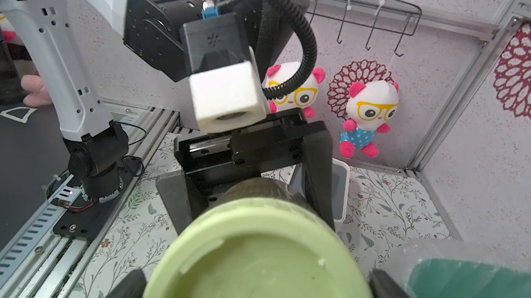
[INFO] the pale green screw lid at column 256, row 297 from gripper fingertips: 0.016 meters.
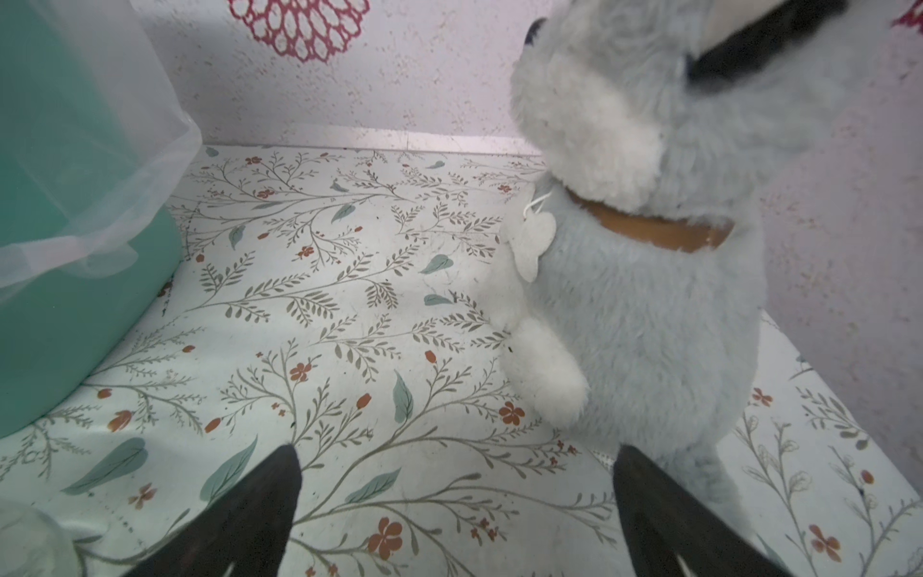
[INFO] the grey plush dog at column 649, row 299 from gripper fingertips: 0.098 meters.
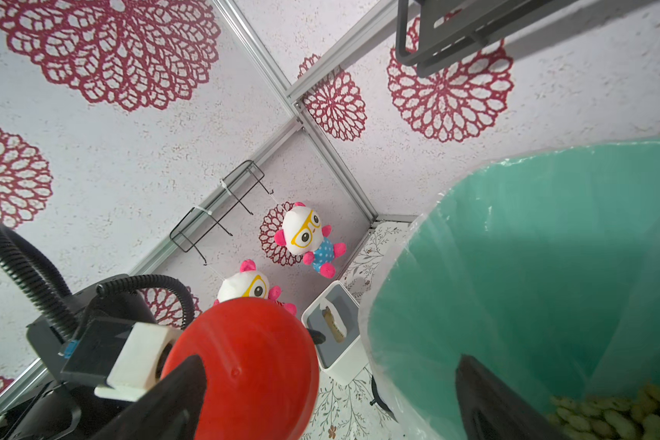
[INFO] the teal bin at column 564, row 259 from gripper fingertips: 0.262 meters.
